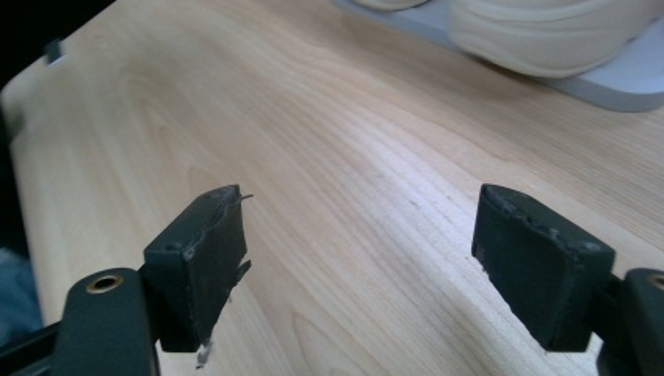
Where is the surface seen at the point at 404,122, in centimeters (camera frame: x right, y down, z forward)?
(4.3, -3.8, 19.8)

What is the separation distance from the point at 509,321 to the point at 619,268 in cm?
4.7

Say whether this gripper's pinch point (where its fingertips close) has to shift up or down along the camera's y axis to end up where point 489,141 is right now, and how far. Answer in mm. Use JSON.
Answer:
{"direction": "up", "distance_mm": 30}

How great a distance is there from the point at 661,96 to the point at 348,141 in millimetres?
148

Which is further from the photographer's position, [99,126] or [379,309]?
[99,126]

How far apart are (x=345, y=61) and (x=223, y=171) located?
113mm

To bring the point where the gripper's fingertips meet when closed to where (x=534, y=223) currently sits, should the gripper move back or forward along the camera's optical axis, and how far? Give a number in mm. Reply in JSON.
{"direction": "back", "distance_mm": 38}

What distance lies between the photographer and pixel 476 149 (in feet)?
0.578

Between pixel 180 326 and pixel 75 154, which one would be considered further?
pixel 75 154

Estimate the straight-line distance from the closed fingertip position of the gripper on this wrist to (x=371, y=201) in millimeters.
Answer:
69

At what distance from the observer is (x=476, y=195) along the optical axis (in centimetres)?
16.5

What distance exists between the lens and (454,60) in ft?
0.685

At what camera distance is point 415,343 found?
5.62 inches

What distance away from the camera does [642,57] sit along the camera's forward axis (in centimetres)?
16.0

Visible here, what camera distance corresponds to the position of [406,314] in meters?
0.149

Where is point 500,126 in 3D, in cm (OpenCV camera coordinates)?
(8.9, -3.2, 17.8)

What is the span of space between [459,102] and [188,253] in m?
0.173

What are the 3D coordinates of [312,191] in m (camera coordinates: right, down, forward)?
(-0.011, 0.002, 0.195)

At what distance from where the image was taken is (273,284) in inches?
6.89

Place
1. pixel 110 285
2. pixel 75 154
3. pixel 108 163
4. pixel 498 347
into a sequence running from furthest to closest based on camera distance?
pixel 75 154, pixel 108 163, pixel 498 347, pixel 110 285

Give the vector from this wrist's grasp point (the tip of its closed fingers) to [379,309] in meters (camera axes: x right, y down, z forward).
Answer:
(0.013, 0.048, 0.041)

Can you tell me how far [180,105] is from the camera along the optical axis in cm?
27.1

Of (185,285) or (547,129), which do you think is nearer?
(185,285)

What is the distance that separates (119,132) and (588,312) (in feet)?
1.041

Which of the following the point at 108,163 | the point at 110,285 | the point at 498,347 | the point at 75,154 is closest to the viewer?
the point at 110,285

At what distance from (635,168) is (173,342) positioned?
0.189 m

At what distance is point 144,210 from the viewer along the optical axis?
22.8cm
